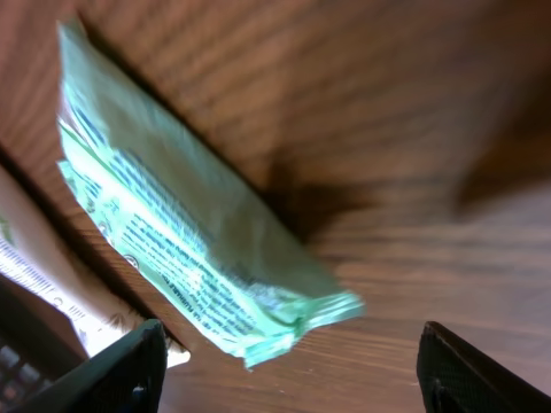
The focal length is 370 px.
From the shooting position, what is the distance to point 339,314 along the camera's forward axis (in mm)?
122

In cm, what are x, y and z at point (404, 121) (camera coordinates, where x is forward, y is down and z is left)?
(9.1, -2.1, -3.2)

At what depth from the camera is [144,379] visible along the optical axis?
0.084m

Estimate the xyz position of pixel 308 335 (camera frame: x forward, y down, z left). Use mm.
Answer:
(181, 63, -16)

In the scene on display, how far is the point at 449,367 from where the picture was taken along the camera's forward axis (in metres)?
0.075

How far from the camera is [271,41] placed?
0.096m

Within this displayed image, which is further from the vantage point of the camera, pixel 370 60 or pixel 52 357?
pixel 52 357

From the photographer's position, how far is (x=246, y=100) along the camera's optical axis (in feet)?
0.365

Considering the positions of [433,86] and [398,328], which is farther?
[398,328]

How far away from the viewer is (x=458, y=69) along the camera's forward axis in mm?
78

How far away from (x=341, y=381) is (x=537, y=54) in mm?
175

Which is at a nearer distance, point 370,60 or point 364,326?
point 370,60

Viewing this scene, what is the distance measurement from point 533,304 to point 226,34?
0.382 feet

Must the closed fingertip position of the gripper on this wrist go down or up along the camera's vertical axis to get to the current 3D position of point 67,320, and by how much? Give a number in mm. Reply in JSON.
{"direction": "down", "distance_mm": 95}

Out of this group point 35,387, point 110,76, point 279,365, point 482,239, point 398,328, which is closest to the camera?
point 482,239

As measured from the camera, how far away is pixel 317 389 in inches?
8.46

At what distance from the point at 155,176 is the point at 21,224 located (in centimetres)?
15.0

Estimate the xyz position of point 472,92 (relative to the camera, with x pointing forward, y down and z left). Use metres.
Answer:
(0.079, -0.025, -0.043)

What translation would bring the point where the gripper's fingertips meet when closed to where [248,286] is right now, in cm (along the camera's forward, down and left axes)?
(1.9, -1.0, 1.2)

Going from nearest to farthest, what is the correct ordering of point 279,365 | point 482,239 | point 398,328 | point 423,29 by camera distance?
1. point 423,29
2. point 482,239
3. point 398,328
4. point 279,365

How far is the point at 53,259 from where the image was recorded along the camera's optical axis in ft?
0.745

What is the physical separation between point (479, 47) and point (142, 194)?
0.098 metres

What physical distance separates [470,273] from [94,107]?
125mm

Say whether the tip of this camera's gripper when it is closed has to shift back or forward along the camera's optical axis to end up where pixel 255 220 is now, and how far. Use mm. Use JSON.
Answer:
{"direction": "forward", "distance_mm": 26}

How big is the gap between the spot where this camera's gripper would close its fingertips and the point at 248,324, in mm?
29

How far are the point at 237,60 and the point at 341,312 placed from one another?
0.084m

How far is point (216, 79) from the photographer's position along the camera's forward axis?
0.112 meters
